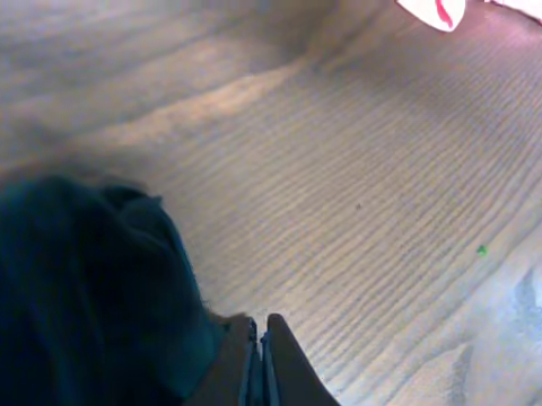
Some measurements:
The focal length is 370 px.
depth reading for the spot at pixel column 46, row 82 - 168 mm
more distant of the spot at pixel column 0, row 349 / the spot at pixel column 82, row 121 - The spot at pixel column 82, row 121
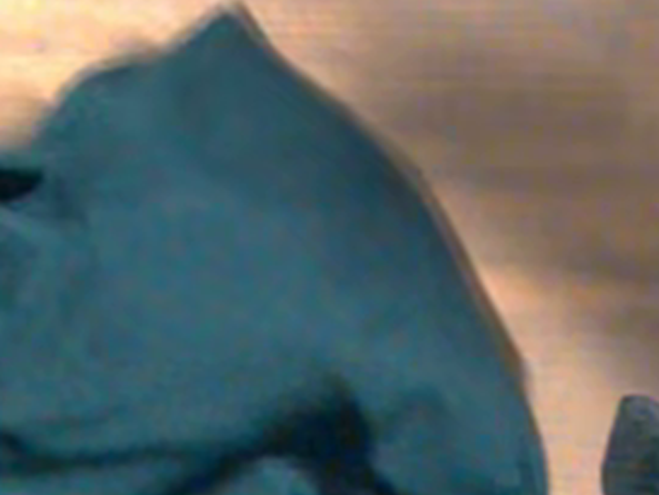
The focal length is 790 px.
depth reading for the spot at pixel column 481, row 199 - 277 mm
